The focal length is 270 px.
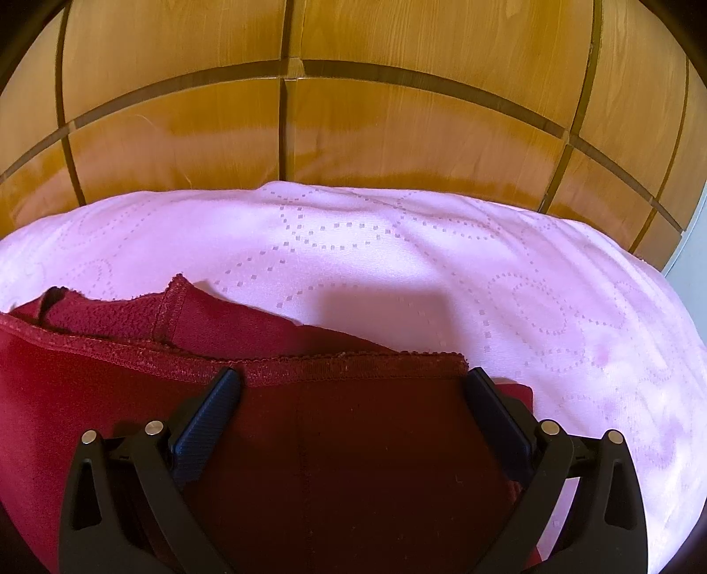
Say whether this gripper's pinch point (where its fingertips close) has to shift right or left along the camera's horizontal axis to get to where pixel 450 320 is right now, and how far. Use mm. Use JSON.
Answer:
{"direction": "right", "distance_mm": 56}

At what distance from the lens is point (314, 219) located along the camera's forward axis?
0.203 metres

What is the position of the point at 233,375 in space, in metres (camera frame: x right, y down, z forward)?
(-0.049, 0.033, 0.102)

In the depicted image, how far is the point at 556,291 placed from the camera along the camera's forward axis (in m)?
0.192

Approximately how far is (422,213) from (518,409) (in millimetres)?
201

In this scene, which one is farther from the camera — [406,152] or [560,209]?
[560,209]

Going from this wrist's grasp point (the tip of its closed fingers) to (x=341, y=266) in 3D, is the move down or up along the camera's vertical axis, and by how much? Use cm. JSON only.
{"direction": "up", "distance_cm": 5.6}

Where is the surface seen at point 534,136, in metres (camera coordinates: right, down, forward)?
(0.237, -0.209, 0.253)

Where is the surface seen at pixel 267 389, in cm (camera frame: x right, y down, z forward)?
(-3.7, 4.1, 11.1)

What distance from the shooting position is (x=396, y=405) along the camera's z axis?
0.107 m

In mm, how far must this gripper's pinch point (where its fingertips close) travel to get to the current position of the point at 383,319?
35

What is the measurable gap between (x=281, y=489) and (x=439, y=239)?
0.197 metres

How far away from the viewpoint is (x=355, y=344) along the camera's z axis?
13.3 cm

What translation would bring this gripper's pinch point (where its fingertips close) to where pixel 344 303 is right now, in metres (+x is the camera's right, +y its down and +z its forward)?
(-0.006, -0.033, 0.027)

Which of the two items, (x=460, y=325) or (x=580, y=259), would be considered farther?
(x=580, y=259)

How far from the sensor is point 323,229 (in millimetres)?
197

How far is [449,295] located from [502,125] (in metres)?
0.256

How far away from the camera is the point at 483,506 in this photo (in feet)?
0.241

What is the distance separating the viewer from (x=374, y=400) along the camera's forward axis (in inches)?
4.26

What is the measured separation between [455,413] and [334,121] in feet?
0.959

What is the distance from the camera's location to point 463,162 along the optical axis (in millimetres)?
292

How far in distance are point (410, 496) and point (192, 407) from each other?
0.274ft

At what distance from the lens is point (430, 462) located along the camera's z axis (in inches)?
3.49

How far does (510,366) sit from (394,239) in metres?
0.117

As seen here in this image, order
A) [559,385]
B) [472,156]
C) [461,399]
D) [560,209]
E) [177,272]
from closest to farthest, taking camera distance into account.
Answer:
[461,399] → [559,385] → [177,272] → [472,156] → [560,209]

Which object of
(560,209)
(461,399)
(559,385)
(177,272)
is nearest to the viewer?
(461,399)

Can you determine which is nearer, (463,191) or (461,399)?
(461,399)
